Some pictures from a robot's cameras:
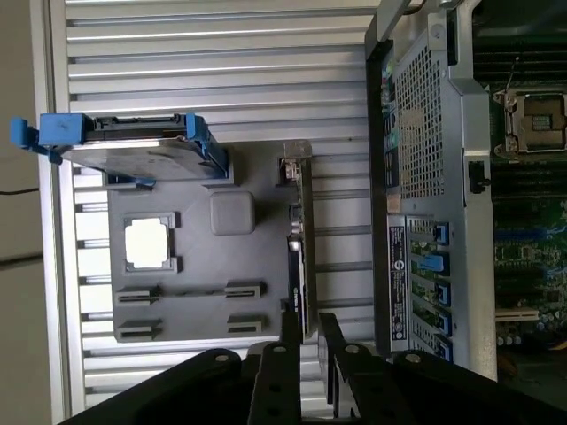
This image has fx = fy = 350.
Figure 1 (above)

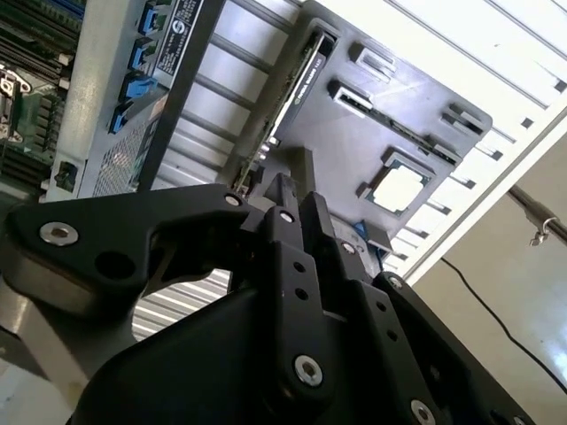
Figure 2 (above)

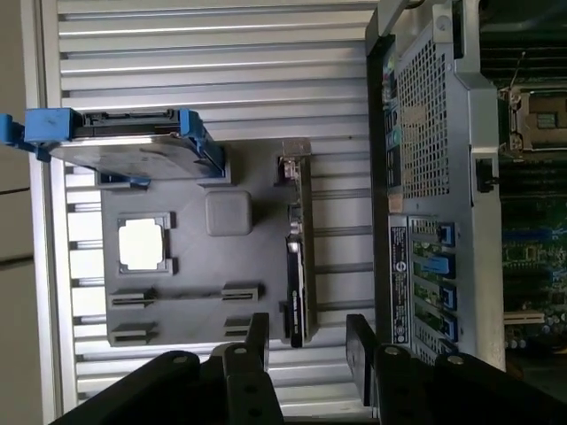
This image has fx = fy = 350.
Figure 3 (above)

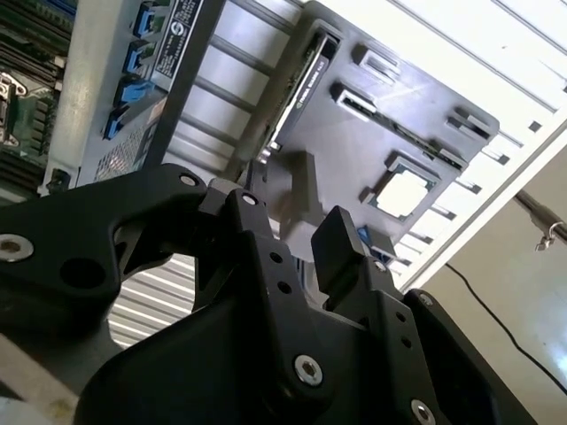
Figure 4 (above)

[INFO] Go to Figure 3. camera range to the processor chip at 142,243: 0.342 metres
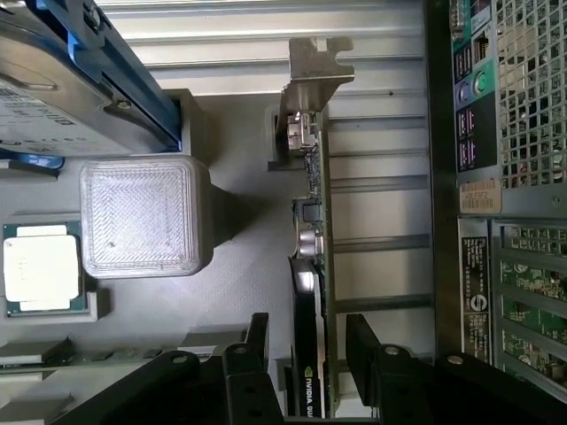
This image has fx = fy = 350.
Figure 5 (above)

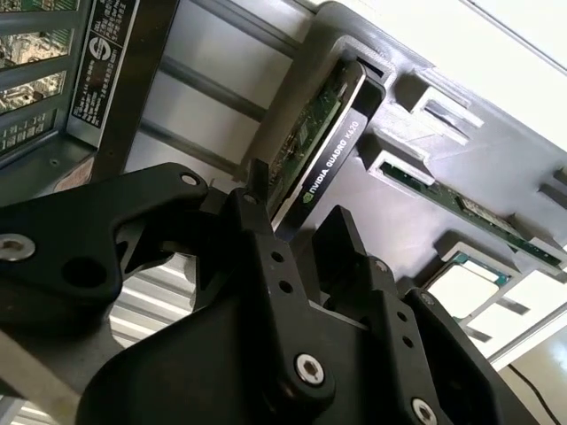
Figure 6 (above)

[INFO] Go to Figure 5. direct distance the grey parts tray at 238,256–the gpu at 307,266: 0.077 metres
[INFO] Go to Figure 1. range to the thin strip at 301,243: 0.299 metres
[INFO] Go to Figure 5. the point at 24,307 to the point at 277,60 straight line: 0.214 metres
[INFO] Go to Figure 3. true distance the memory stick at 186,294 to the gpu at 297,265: 0.138 metres
